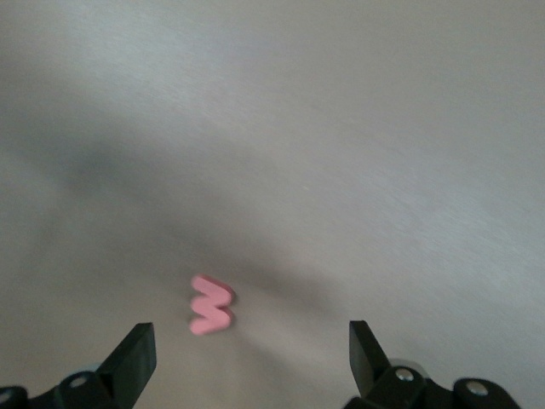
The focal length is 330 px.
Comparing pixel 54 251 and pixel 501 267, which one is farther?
pixel 54 251

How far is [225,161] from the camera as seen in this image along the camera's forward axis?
0.679 feet

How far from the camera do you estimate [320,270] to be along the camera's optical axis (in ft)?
0.672

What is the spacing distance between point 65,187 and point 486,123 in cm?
26.8

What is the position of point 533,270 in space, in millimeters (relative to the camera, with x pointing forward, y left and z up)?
(195, -155, -39)

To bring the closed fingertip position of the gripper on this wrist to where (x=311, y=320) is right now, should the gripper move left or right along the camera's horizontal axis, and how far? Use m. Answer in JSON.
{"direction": "right", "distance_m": 0.034}

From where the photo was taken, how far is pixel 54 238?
21.9cm

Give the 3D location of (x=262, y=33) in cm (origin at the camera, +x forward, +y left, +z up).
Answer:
(20.2, 0.7, 10.6)

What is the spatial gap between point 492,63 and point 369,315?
0.167 metres

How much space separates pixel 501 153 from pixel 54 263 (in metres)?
0.292

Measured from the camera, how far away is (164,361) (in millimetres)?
216

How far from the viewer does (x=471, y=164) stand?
0.641ft

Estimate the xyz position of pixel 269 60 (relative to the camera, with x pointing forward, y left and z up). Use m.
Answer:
(0.202, 0.003, 0.089)

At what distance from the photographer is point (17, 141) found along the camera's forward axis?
0.713ft

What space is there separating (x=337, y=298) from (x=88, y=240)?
0.167 meters

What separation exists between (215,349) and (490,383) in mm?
161

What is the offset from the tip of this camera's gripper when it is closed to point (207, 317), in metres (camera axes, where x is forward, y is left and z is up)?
(0.043, 0.031, -0.010)

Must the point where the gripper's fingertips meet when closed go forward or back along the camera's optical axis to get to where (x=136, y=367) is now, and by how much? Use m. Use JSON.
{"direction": "back", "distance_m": 0.035}

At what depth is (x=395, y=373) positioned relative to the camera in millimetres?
105

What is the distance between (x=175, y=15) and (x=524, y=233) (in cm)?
25.1

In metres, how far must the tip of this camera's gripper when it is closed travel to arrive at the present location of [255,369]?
0.066

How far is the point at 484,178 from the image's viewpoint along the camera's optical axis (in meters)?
0.195

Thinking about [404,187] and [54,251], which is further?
[54,251]

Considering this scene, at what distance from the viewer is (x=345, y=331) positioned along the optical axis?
0.675 ft
